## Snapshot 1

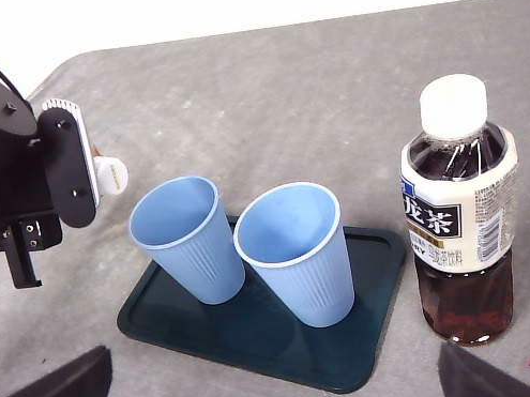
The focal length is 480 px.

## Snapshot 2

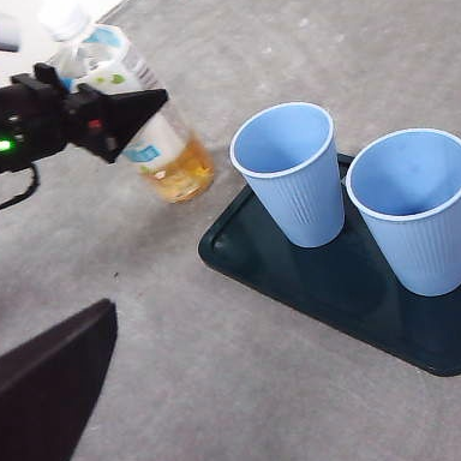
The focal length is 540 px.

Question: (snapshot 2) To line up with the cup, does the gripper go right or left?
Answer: right

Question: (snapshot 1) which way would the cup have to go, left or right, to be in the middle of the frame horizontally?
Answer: right

